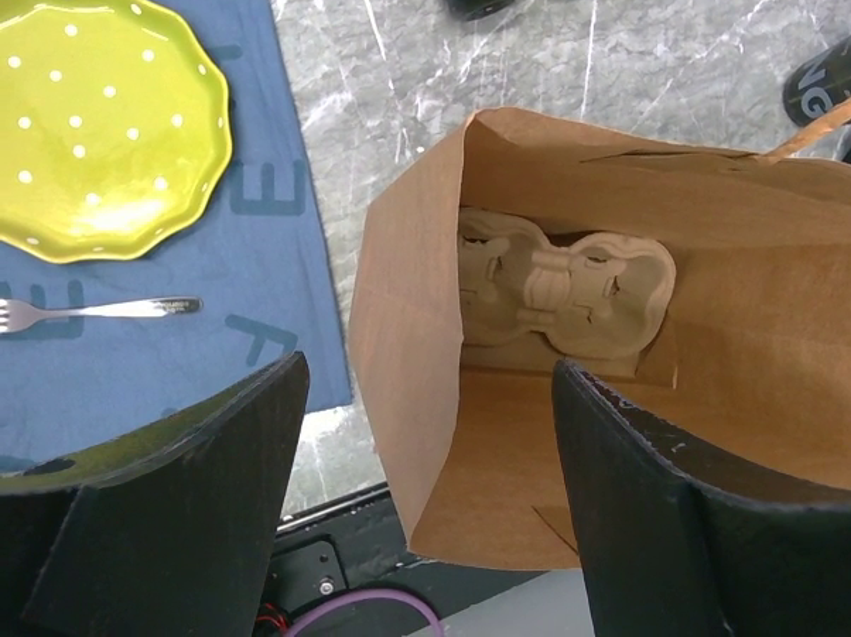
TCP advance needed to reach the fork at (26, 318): 15.1 centimetres
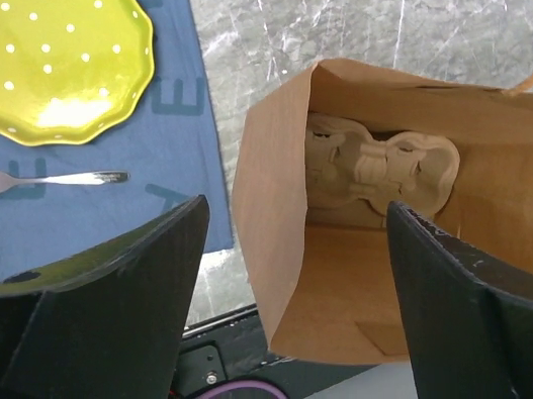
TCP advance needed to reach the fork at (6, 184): 14.6 centimetres
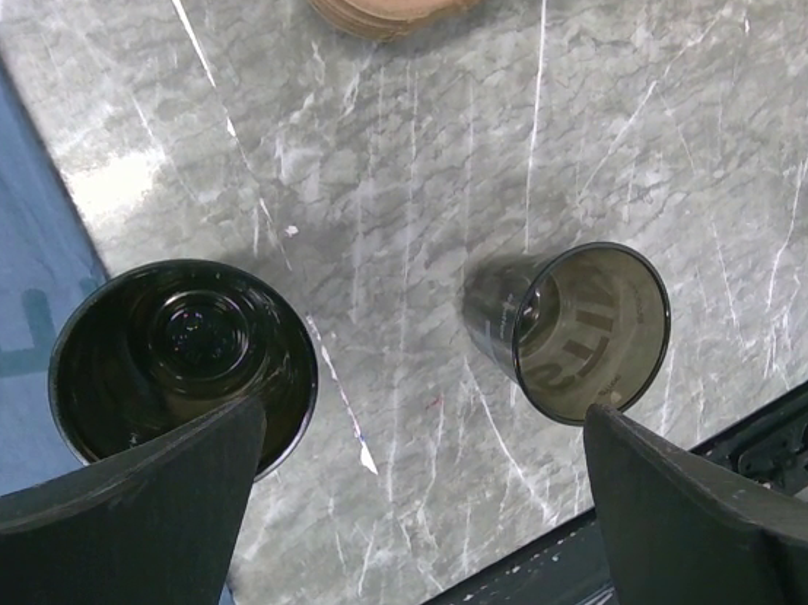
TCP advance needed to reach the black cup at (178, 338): 9.7 centimetres
